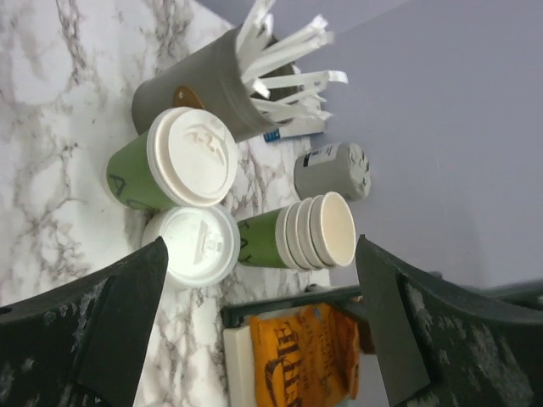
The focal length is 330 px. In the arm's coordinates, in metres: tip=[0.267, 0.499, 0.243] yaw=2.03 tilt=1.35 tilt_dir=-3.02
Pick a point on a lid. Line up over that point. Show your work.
Lid: pixel (202, 150)
Going straight down, the gripper lands at: (39, 276)
Offset right in the picture ≈ 0.059 m
Offset up in the picture ≈ 0.104 m
Picture right, in the arm's axes = (cos(yaw), sin(yaw)) = (cos(2.03), sin(2.03)) = (-0.443, 0.896)
Picture up, in the arm's axes = (-sin(yaw), cos(yaw)) = (-0.896, -0.443)
Move = offset right × picture right + offset up × picture up = 0.059 × (-0.443, 0.896) + 0.104 × (-0.896, -0.443) = (-0.119, 0.007) m
Goal = tip + move = (0.267, 0.499) + (-0.119, 0.007) = (0.148, 0.506) m
Distance to move = √((-0.119)² + 0.007²) = 0.119 m
Lined up before the move (within 0.02 m)? 0.119 ≥ 0.02, so no
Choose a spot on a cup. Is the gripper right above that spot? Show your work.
Cup: pixel (181, 163)
Going straight down, the gripper lands at: (39, 276)
Offset right in the picture ≈ 0.041 m
Offset up in the picture ≈ 0.086 m
Picture right, in the arm's axes = (cos(yaw), sin(yaw)) = (cos(2.03), sin(2.03)) = (-0.443, 0.896)
Picture up, in the arm's axes = (-sin(yaw), cos(yaw)) = (-0.896, -0.443)
Move = offset right × picture right + offset up × picture up = 0.041 × (-0.443, 0.896) + 0.086 × (-0.896, -0.443) = (-0.095, -0.001) m
Goal = tip + move = (0.267, 0.499) + (-0.095, -0.001) = (0.172, 0.498) m
Distance to move = √((-0.095)² + (-0.001)²) = 0.095 m
Lined up (within 0.02 m)? 0.095 ≥ 0.02, so no
